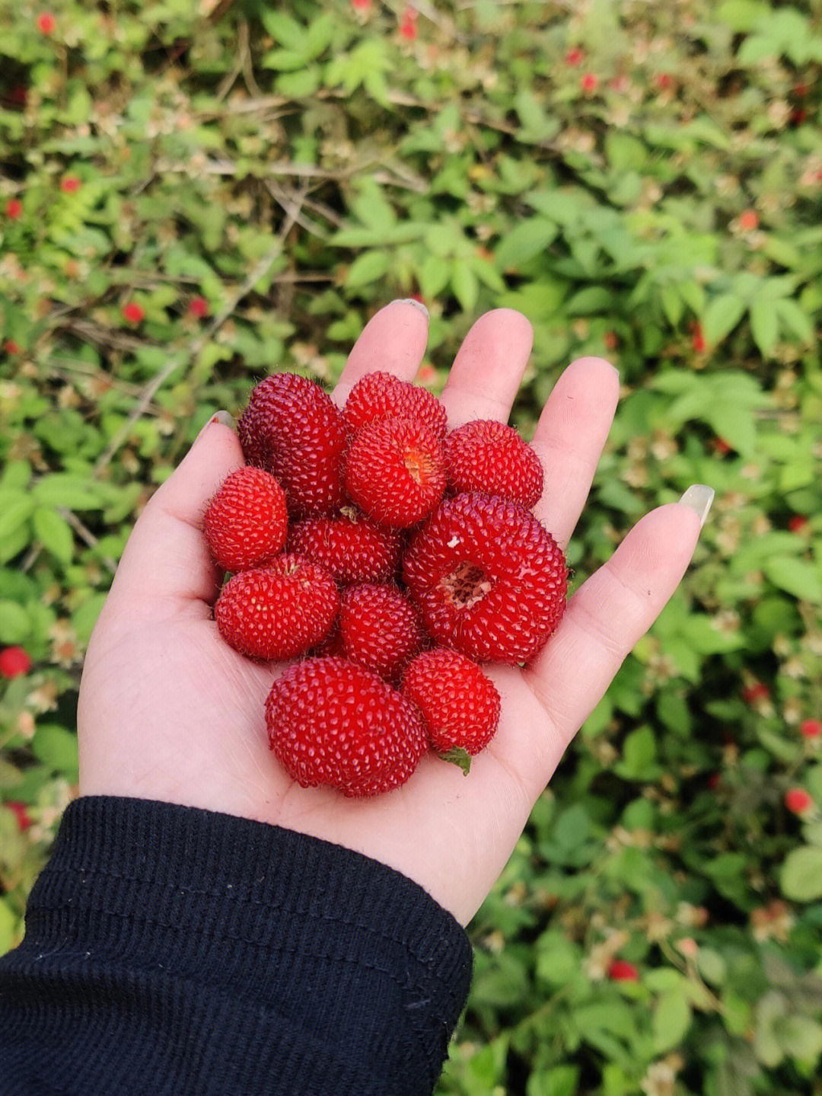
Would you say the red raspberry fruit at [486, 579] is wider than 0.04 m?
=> no
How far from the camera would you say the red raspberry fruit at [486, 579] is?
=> Roughly 19.8 cm.
